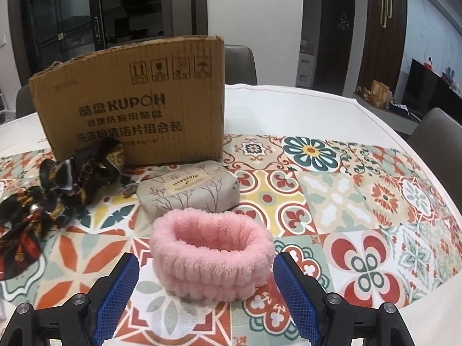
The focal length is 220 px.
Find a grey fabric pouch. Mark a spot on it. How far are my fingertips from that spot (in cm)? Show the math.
Where the fingertips would meet: pixel (207, 256), depth ≈ 12.9 cm
Grey fabric pouch: pixel (205, 185), depth ≈ 20.6 cm
Forward = object depth - fingertip depth = 20.6 - 12.9 = 7.7 cm
Right of the fingertips ≈ -0.2 cm
Down from the fingertips ≈ -4.7 cm
Straight-line distance = sqrt(forward^2 + right^2 + down^2) = sqrt(7.7^2 + (-0.2)^2 + (-4.7)^2) = 9.0 cm
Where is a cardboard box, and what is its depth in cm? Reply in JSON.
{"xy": [154, 96], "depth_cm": 20.1}
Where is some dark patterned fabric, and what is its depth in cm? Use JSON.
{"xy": [69, 184], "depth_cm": 19.5}
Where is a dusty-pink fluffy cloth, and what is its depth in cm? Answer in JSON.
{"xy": [213, 256], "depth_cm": 12.4}
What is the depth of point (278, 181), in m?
0.24
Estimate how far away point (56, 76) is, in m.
0.16
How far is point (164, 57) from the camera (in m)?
0.17
